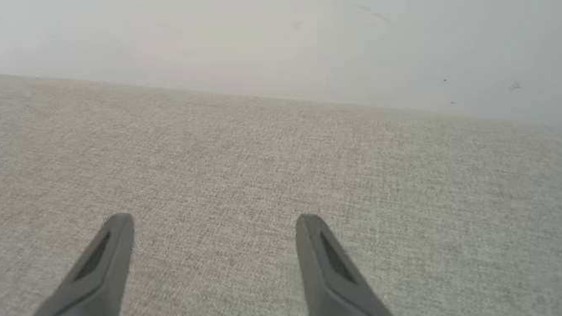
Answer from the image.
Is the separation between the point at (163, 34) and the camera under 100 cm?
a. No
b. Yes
b. Yes
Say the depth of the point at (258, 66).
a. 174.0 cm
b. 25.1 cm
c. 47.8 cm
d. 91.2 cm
c. 47.8 cm
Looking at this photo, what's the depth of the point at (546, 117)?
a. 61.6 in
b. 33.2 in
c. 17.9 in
c. 17.9 in
